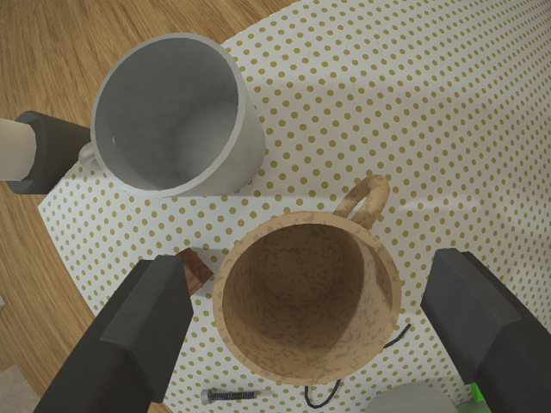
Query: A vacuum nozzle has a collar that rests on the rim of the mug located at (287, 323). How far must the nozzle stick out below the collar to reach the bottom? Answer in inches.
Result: approx. 3.7 inches
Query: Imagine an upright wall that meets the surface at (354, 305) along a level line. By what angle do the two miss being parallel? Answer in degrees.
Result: approx. 4 degrees
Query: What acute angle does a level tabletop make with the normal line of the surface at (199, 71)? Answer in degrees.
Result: approx. 0 degrees
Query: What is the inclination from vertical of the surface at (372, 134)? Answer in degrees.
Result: approx. 90 degrees
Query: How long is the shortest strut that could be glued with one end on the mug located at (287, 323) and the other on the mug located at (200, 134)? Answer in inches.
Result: approx. 1.1 inches
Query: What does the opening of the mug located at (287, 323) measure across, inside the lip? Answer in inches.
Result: approx. 3.1 inches
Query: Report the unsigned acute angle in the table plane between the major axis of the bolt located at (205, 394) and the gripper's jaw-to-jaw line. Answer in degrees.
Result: approx. 9 degrees
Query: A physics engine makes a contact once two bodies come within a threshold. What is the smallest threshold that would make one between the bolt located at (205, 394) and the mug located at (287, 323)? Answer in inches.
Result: approx. 3.7 inches
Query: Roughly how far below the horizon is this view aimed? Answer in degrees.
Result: approx. 86 degrees
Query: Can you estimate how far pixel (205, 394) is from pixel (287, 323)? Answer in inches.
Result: approx. 4.9 inches
